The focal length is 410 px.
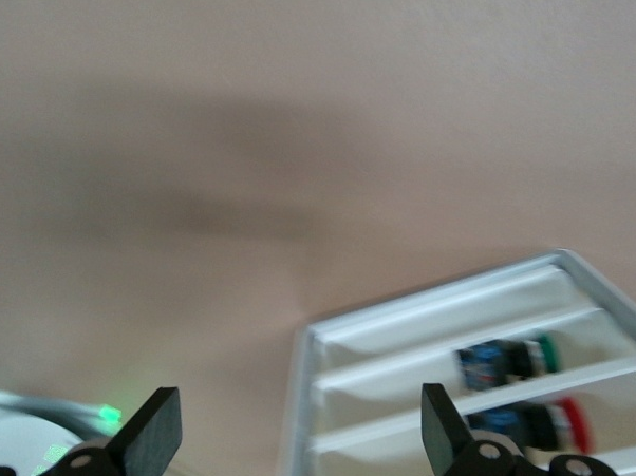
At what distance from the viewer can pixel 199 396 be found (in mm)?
517

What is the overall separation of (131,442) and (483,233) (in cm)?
35.7

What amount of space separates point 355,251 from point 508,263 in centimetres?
15.3

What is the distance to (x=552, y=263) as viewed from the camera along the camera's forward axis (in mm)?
388

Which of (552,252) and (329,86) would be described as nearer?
(329,86)

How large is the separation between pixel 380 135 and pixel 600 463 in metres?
0.30

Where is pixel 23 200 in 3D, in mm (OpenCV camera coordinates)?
(-292, -38, 411)

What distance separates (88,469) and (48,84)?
1.204 feet

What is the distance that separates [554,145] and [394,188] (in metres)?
0.14

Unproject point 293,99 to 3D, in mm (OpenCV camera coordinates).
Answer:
(-21, -119, 352)

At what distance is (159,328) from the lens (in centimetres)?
47.2

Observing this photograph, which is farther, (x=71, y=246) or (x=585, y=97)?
(x=71, y=246)

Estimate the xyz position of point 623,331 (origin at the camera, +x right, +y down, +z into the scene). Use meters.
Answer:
(0.230, 0.071, 0.299)

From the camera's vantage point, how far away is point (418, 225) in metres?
0.40

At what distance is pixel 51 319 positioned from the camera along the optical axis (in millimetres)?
476

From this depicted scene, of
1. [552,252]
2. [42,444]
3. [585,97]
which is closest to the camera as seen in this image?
[585,97]

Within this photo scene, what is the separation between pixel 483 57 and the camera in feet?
1.08

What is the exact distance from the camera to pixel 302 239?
411 mm

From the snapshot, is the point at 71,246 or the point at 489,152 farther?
the point at 71,246

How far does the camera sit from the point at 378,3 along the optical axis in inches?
12.45

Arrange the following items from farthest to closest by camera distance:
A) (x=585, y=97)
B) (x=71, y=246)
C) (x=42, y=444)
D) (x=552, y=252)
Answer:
1. (x=42, y=444)
2. (x=71, y=246)
3. (x=552, y=252)
4. (x=585, y=97)

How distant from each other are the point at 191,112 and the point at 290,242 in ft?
0.49

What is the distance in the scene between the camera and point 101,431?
0.56 m
